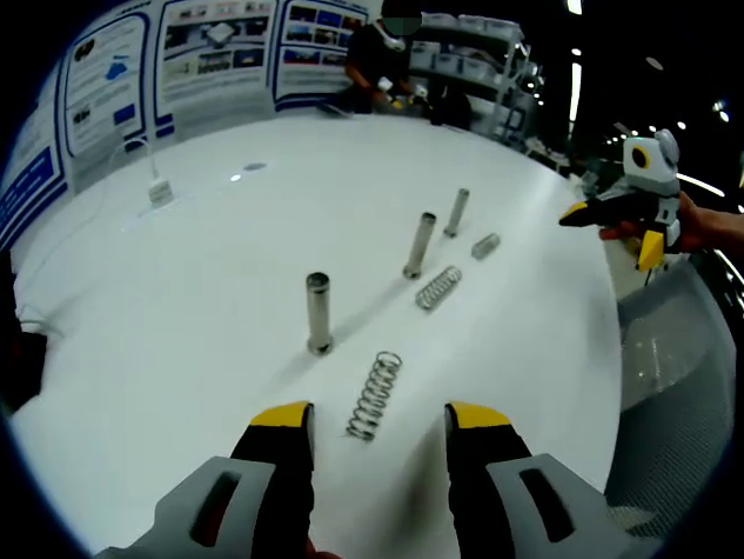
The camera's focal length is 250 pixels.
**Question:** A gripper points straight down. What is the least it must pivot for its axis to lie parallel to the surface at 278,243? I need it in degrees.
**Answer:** approx. 90°

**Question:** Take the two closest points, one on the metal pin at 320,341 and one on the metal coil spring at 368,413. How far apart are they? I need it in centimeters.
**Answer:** approx. 2.8 centimetres

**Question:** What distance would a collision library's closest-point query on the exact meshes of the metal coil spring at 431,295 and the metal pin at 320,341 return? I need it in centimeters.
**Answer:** approx. 6.9 centimetres

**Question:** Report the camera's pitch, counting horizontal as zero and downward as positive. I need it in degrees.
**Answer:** approx. 43°

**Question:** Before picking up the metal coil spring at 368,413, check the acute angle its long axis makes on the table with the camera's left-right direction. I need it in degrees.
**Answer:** approx. 70°

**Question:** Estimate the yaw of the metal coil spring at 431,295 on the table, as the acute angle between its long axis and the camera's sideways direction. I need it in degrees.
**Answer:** approx. 47°

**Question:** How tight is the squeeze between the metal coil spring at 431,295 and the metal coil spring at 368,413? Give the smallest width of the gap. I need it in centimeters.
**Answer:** approx. 4.8 centimetres

